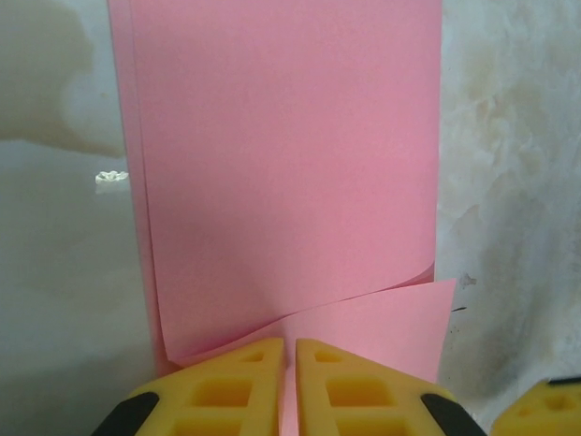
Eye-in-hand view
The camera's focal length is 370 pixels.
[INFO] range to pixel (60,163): 61 millimeters.
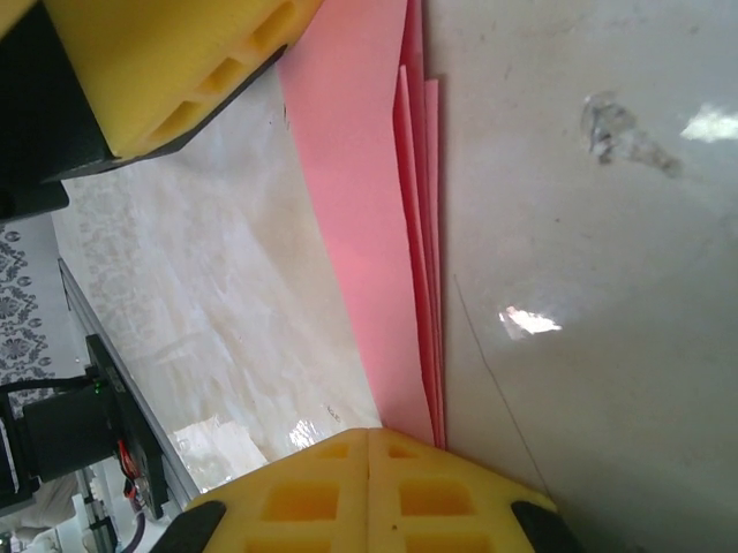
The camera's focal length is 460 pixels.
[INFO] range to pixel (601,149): 50 millimeters.
